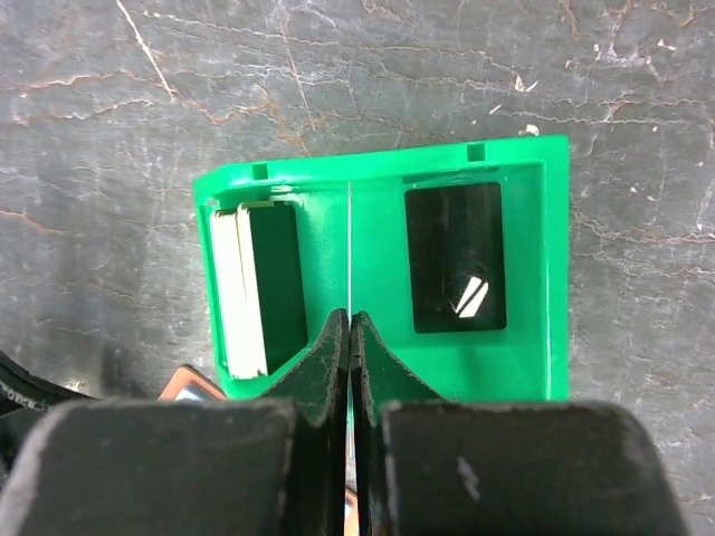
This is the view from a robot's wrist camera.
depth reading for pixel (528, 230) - 20 cm
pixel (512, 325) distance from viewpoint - 25 cm
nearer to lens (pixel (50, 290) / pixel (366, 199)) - pixel (366, 199)
